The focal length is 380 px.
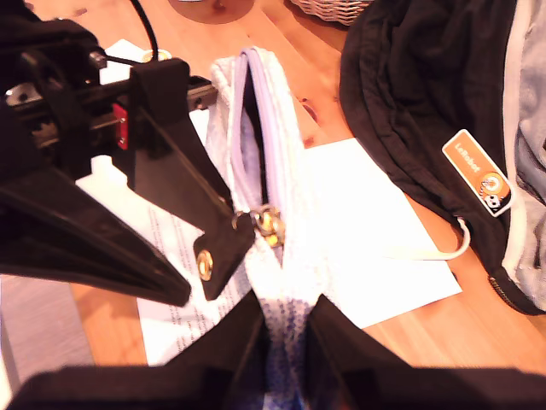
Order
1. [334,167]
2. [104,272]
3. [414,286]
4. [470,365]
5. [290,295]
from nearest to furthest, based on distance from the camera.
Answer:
1. [290,295]
2. [104,272]
3. [470,365]
4. [414,286]
5. [334,167]

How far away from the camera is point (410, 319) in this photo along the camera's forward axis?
36.8 centimetres

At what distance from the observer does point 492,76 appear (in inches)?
16.22

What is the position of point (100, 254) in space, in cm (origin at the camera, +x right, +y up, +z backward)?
(-5.9, -1.6, -12.9)

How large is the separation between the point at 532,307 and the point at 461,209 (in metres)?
0.111

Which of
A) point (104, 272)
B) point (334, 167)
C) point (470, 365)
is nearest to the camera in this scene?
point (104, 272)

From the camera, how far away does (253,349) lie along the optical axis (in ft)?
0.293

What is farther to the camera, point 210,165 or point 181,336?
point 181,336

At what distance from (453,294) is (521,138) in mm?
187

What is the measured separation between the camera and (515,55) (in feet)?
1.289

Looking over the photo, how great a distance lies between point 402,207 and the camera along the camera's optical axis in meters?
0.431

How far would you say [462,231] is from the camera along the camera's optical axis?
41.6 centimetres

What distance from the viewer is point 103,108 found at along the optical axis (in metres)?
0.165

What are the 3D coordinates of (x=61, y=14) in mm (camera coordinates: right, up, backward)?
(-327, 290, -582)

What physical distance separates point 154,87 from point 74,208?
0.062m

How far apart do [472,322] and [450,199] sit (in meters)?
0.124

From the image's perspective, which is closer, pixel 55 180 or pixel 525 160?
pixel 55 180

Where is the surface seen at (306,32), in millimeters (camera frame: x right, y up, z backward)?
(42, 262, -582)

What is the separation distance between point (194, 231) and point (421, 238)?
0.242 metres

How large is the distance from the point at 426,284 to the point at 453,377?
0.357 meters

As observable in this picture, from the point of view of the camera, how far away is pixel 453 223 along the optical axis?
0.417 metres

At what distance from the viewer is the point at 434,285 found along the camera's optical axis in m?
0.386

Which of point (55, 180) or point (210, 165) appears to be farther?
point (210, 165)
